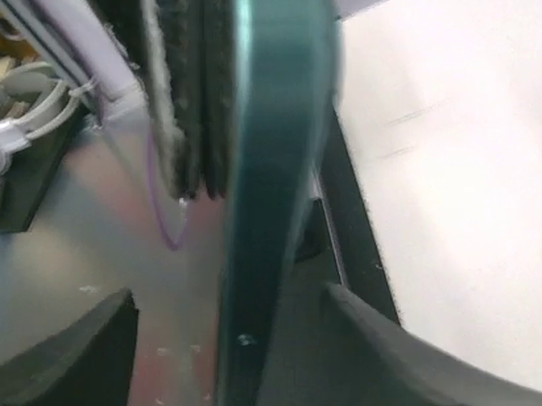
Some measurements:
The z-distance from the camera to pixel [137, 201] is 620 millimetres.
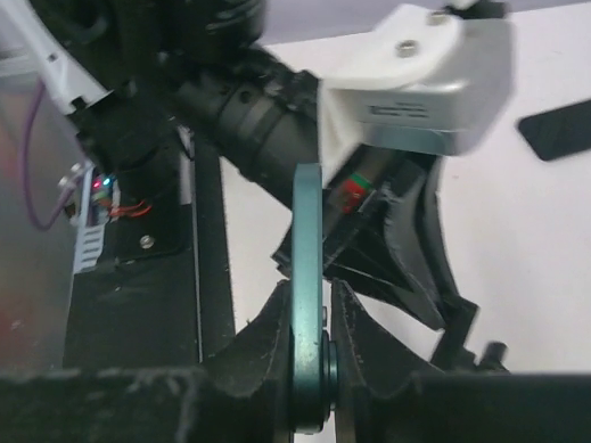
The z-distance from the camera to pixel [493, 302] is 428 millimetres.
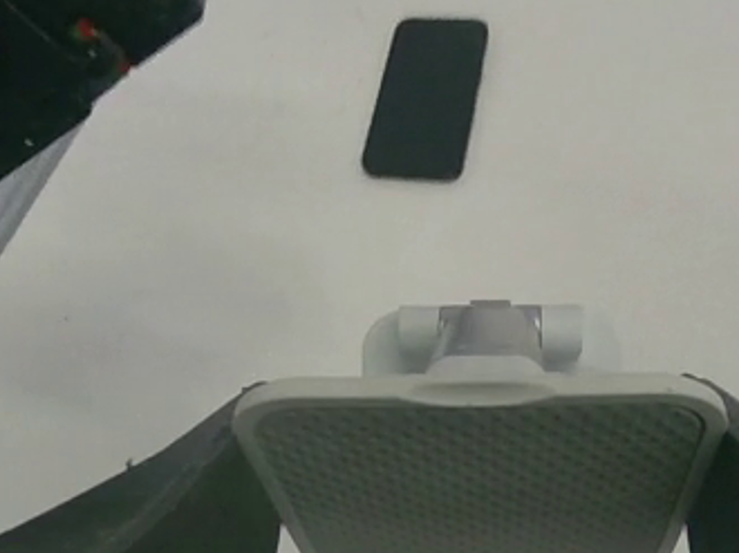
The z-distance from the camera to pixel [724, 153] is 559 millimetres.
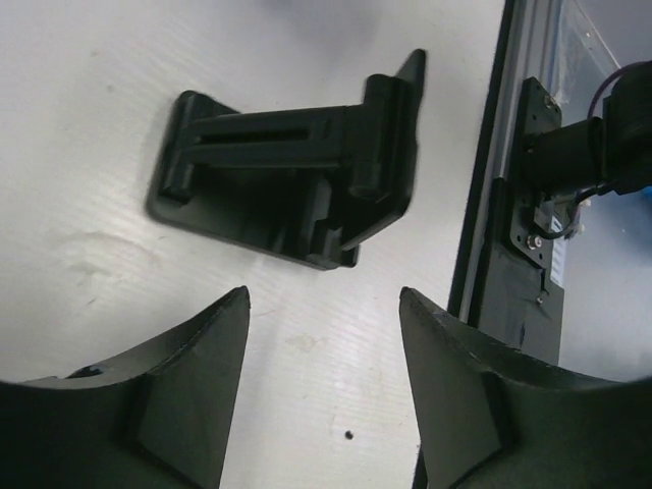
The z-distance from the camera to pixel [327, 204] is 227 millimetres.
